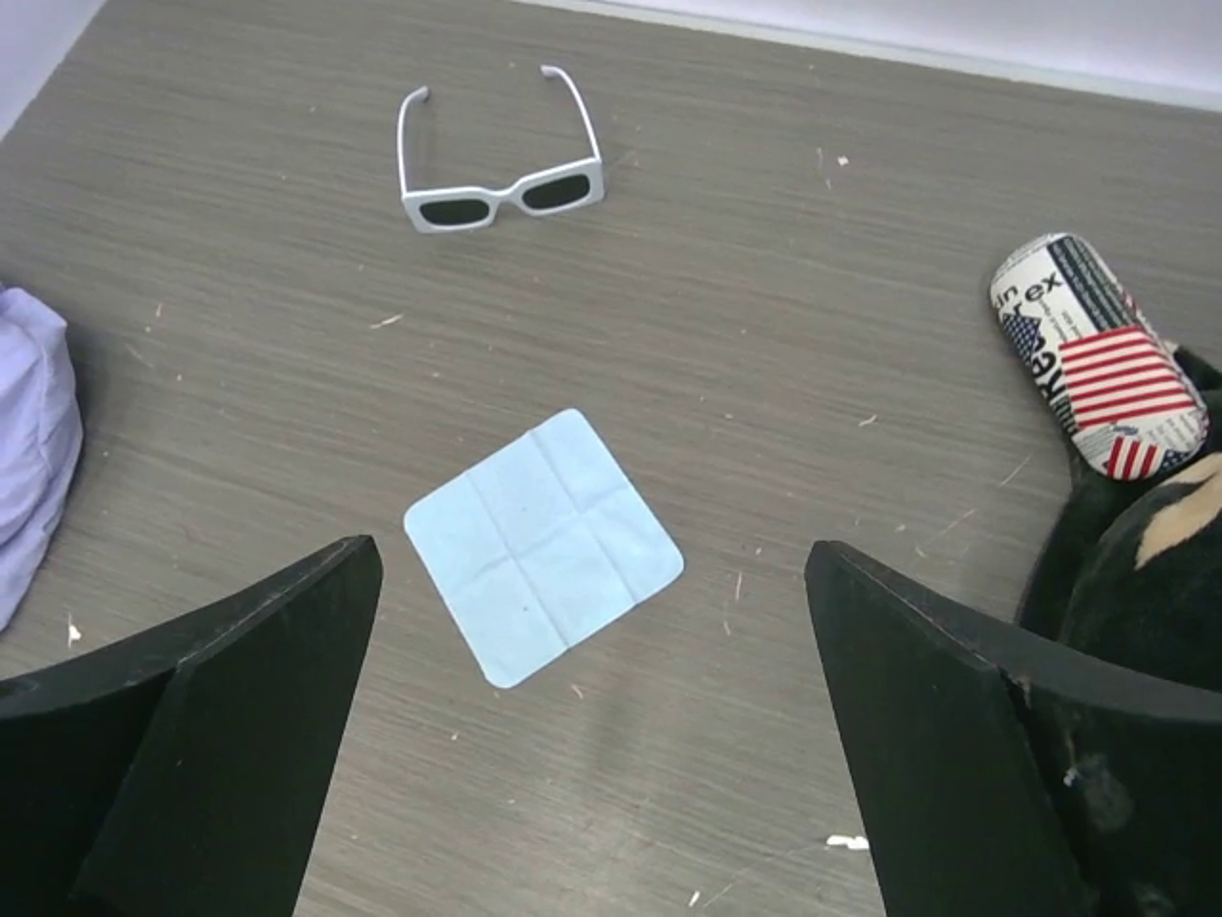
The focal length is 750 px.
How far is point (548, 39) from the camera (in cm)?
62.9
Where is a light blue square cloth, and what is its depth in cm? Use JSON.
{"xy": [543, 547], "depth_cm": 47.3}
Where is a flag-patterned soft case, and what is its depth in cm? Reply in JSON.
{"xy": [1098, 354], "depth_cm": 42.5}
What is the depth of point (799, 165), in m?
0.556
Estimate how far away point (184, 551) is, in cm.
49.9
